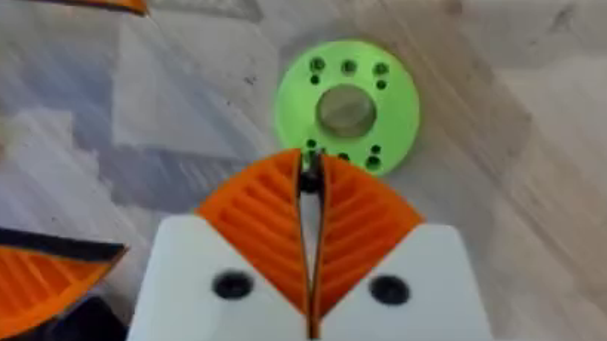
farther from viewpoint point (421, 258) vs the disc located at (350, 106) - the disc located at (350, 106)
point (323, 103) distance from lens - 346 millimetres
lens-to-point (252, 82) distance - 353 millimetres
depth of point (231, 18) - 343 millimetres
point (96, 71) depth (from camera) - 365 millimetres
depth reading for point (150, 132) - 373 millimetres
distance between point (231, 18) and the disc located at (350, 106) - 95 millimetres
